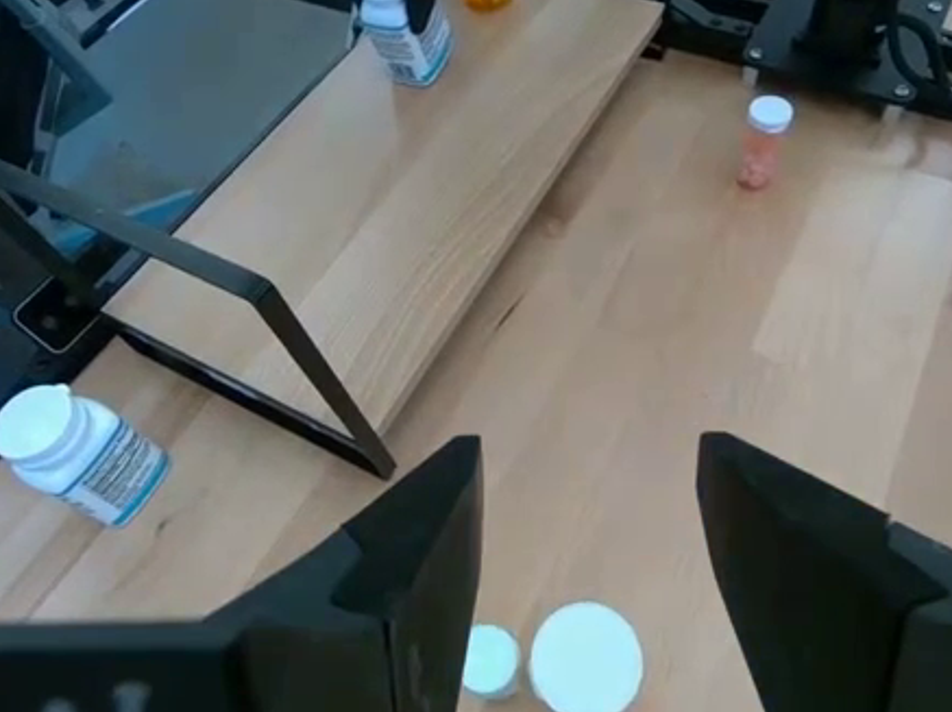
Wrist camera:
[request] If the image were rotated 180 degrees, which side of the small bottle at (x=70, y=445) would the white round bottle cap at (x=584, y=652) be on, left or right?
a. right b. left
[reply] b.
[request] Were the photo printed and hung upside down on a wall, which of the white round bottle cap at (x=584, y=652) or the wide white cap at (x=33, y=419) would be seen nearer the floor?
a. the wide white cap b. the white round bottle cap
[reply] a.
[request] If the arms must not cross, with one working from the image's left and the other from its right, which object goes to the right arm, the small bottle at (x=70, y=445) or the white round bottle cap at (x=584, y=652)?
a. the small bottle b. the white round bottle cap
[reply] b.
[request] Would nudging the camera leftward bring the wide white cap at (x=33, y=419) closer to the middle of the view?
a. yes b. no
[reply] a.
[request] If y increases upward from the bottom of the image, is the y of the small bottle at (x=70, y=445) minus the y of the white round bottle cap at (x=584, y=652) negative or positive?
a. positive b. negative
[reply] a.
